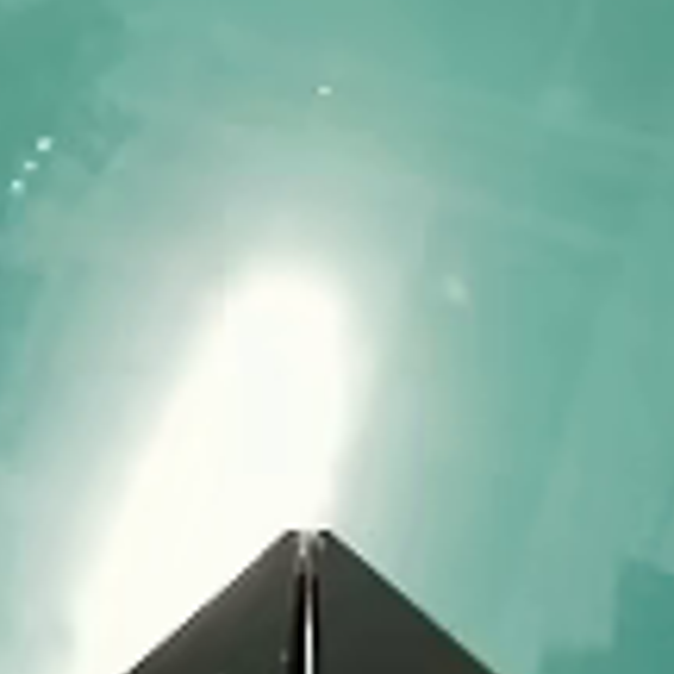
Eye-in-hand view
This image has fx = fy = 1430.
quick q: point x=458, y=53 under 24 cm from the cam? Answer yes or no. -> No.
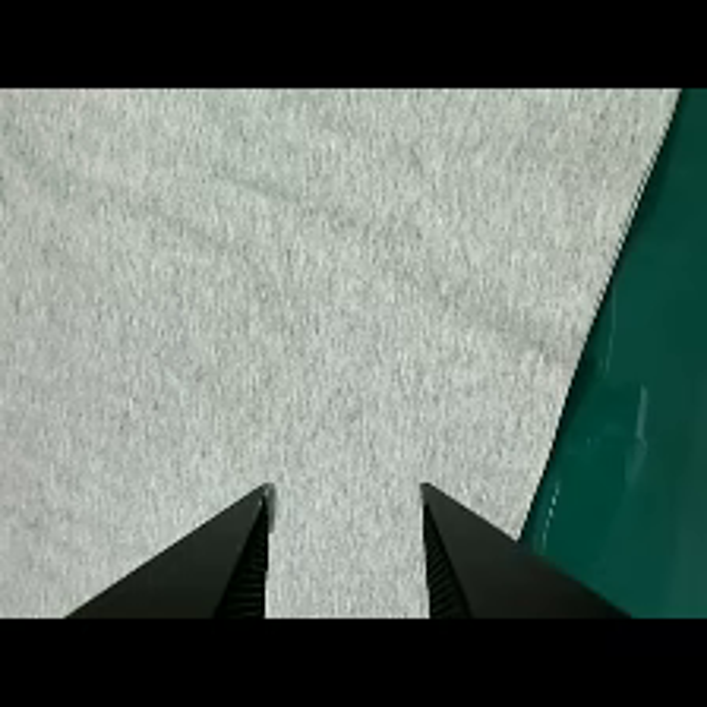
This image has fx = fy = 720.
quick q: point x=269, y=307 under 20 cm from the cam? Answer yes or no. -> No.
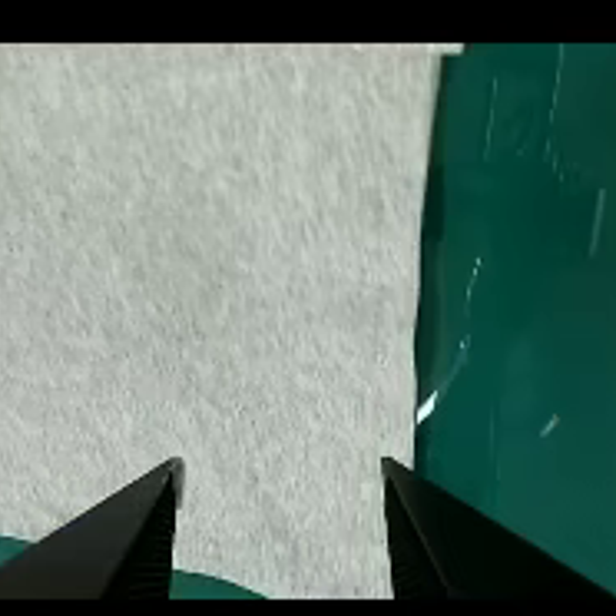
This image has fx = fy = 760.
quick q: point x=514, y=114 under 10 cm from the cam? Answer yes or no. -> No.
